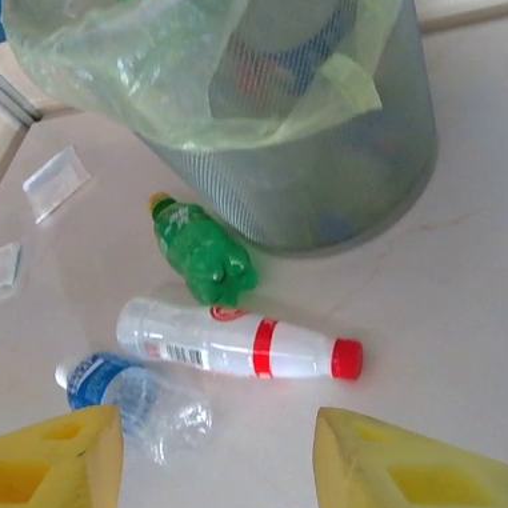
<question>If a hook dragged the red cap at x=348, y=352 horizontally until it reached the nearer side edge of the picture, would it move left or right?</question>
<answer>right</answer>
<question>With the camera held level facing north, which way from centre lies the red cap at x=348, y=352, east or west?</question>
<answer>east</answer>
